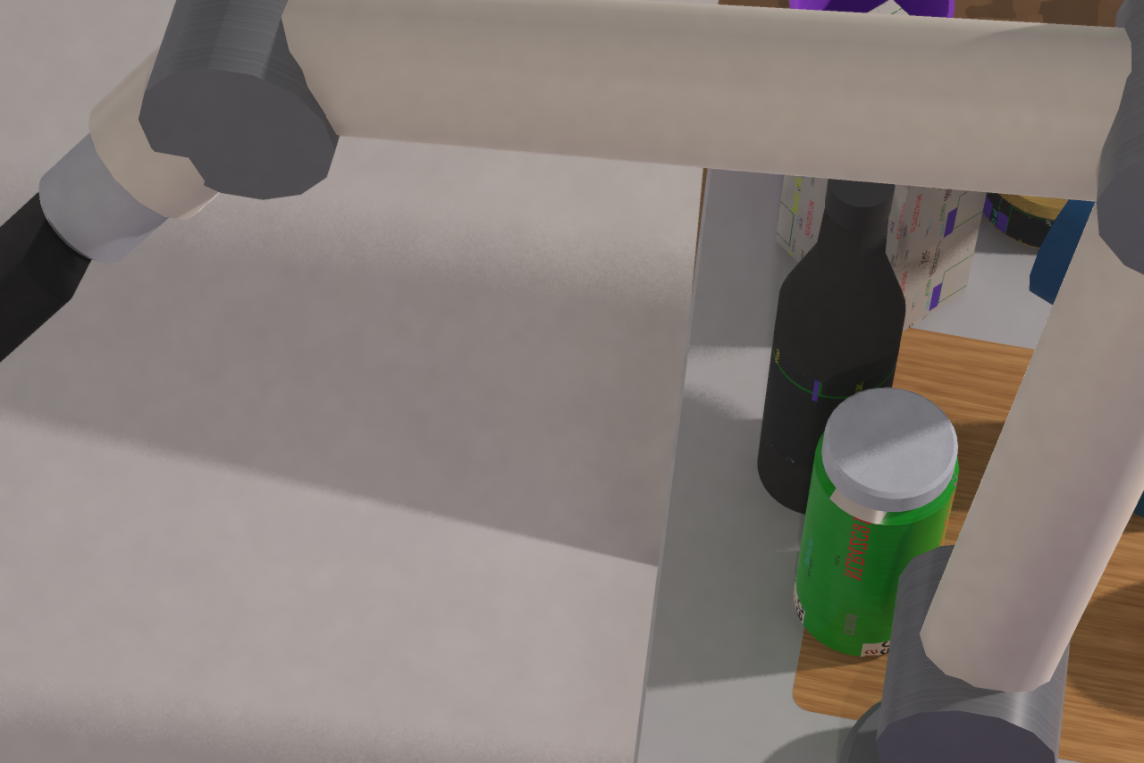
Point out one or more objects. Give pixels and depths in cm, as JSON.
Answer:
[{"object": "jar", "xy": [871, 514], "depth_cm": 139.7}]

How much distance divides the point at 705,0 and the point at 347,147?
1.245 ft

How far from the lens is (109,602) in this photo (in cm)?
253.5

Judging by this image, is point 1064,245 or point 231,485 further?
point 231,485

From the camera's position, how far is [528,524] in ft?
8.486

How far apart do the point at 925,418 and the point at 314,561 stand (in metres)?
1.221

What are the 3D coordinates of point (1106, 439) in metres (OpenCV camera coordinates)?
(0.196, 0.021, 1.137)

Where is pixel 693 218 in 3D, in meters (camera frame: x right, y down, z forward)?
(0.109, -0.146, 2.776)

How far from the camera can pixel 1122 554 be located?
5.046ft

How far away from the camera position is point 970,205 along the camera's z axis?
1.557 meters

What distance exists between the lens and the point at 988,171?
105.0 centimetres

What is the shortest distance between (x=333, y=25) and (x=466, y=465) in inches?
57.70

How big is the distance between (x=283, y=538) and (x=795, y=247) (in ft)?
3.377

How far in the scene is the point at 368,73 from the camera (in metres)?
1.159

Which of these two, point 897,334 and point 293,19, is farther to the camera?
point 897,334

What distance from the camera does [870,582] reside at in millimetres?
1439

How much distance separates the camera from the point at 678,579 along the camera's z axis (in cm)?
152.4

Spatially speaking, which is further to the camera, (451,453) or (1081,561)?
(451,453)
